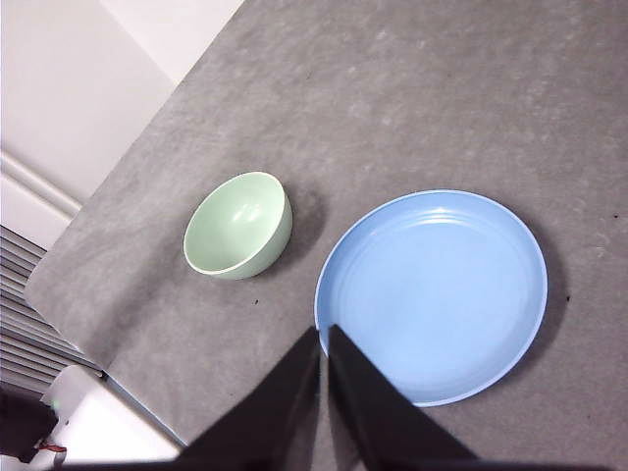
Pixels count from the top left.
At what distance from the camera does the bowl near (238,231) appear? Roughly is fine.

~567 millimetres

How far is the blue plate from where the picture was taken? Roughly is fine.

~398 millimetres

Estimate the bowl near (238,231)'s real width, not how big it looks in the image. Roughly is fine.

~133 millimetres

Any idea how far the blue plate near (433,284) is from the bowl near (238,231)? Roughly is fine.

~271 millimetres

